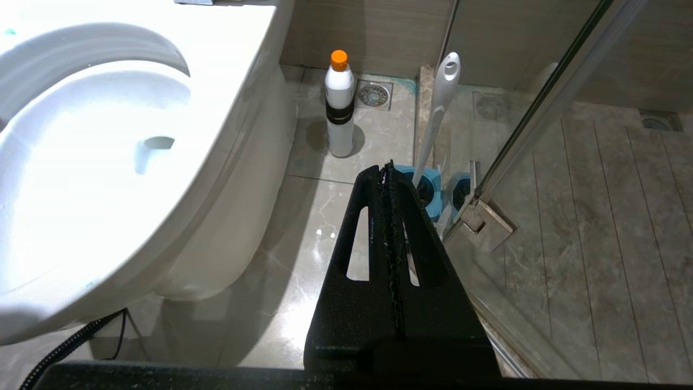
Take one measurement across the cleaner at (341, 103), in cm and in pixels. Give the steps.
True span ≈ 5.4 cm
Opposite edges: (326, 103), (353, 103)
Apparent span = 353 - 326 = 27 px
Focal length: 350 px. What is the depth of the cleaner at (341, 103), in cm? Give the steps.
Depth = focal length × true span / apparent span = 350 × 5.4 / 27 = 70.0 cm
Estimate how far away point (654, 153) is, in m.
0.246
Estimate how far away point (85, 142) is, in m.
0.539
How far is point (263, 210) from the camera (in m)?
0.738
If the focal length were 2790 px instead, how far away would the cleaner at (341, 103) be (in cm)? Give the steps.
Depth = focal length × true span / apparent span = 2790 × 5.4 / 27 = 558.0 cm
